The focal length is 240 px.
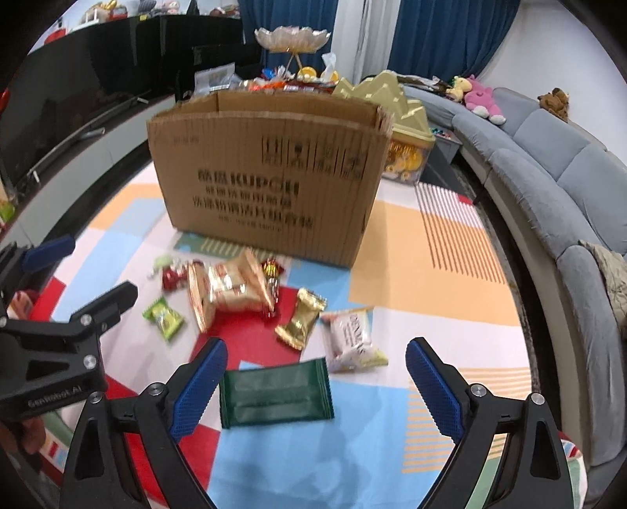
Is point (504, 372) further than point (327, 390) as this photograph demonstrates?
Yes

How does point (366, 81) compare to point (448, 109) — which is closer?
point (366, 81)

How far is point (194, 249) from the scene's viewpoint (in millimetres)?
262

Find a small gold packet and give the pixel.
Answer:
[299, 319]

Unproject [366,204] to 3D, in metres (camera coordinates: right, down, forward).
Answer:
(0.040, -0.053, 0.191)

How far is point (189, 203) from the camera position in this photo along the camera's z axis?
230 millimetres

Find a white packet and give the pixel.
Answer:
[350,338]

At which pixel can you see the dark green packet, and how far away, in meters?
(274,396), 0.167 meters

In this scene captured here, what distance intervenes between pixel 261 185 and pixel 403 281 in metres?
0.18

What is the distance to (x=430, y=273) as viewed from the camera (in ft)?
0.89

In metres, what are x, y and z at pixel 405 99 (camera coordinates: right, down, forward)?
(0.147, -0.284, 0.309)

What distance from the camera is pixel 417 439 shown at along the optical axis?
155 millimetres

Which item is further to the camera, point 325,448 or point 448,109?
point 448,109

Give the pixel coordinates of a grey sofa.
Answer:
(549,165)

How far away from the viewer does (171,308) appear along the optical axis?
212 millimetres

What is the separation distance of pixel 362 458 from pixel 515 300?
994 millimetres

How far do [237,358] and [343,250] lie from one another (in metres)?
0.14

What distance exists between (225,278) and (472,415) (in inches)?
7.48

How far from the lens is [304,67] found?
179.7 centimetres

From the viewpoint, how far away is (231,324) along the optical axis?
21.0 centimetres

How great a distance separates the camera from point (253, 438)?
15.0cm
